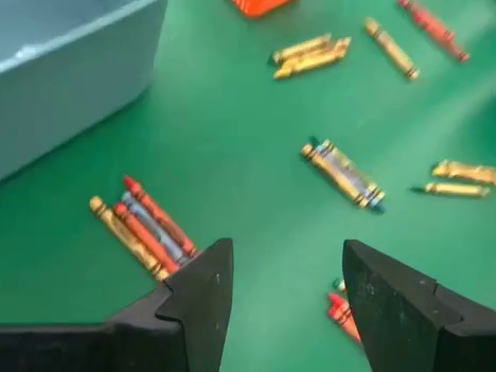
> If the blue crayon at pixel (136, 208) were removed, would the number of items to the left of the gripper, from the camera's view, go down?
Yes
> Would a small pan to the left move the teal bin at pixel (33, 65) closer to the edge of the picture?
No
